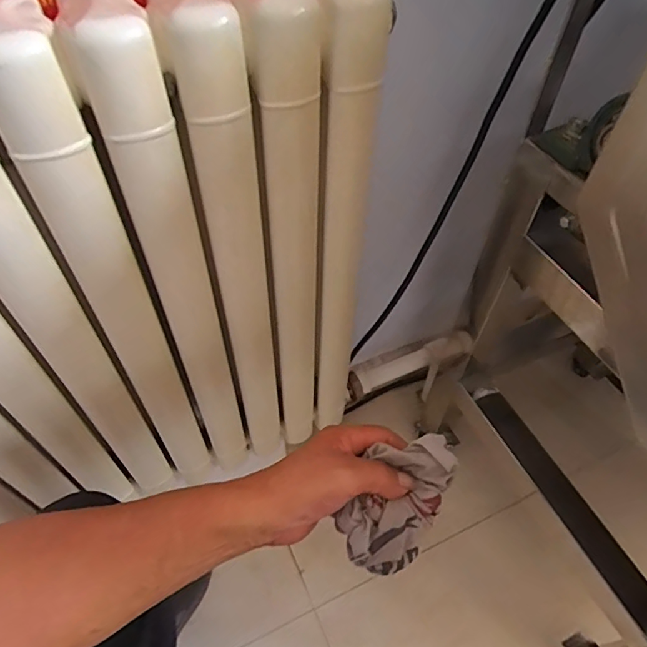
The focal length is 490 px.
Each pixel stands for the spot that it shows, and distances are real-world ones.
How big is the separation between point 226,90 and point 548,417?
1012mm

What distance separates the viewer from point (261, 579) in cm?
83.4

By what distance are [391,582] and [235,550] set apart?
1.841 feet

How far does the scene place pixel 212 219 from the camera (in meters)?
0.425

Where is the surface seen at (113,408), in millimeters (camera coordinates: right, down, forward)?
(-233, 94, 540)

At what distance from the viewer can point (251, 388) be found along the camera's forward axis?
0.617 m

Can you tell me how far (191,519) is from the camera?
35.0 centimetres

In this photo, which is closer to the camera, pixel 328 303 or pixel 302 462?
pixel 302 462

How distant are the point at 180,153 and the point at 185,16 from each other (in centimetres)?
9.2

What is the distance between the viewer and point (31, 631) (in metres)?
0.320

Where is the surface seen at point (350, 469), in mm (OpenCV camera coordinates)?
(20, 110, 365)

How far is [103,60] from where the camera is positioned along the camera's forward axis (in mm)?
301

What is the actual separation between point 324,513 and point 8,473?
38.5 centimetres

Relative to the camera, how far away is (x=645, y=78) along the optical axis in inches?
11.94

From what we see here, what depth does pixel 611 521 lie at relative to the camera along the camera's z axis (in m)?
0.931

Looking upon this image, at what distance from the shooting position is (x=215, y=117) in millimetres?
352

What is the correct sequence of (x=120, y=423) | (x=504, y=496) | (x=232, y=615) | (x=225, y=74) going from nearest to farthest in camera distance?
1. (x=225, y=74)
2. (x=120, y=423)
3. (x=232, y=615)
4. (x=504, y=496)

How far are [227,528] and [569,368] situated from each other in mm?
968

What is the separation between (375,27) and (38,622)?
1.566ft

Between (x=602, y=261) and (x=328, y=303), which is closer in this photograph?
(x=602, y=261)

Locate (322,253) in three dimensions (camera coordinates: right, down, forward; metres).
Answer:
(-0.001, -0.075, 0.524)

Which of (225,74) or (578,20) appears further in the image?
(578,20)

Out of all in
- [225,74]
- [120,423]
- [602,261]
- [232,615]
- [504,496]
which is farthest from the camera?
[504,496]
